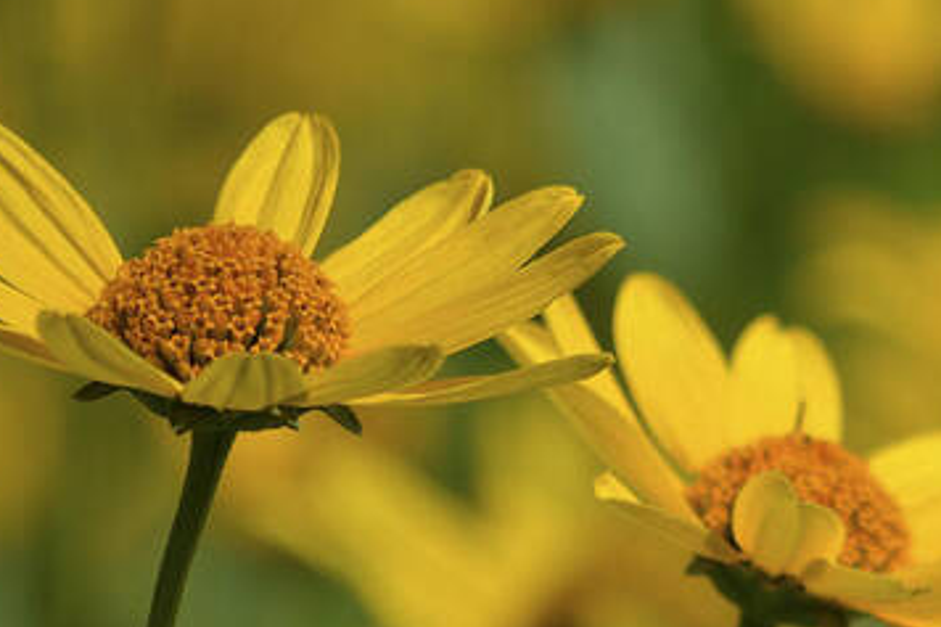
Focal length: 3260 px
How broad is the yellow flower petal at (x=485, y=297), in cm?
0.8 centimetres
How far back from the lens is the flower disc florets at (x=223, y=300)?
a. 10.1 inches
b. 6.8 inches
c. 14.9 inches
a
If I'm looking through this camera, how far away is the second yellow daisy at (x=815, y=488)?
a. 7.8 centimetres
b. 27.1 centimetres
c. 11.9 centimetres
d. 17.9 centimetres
b
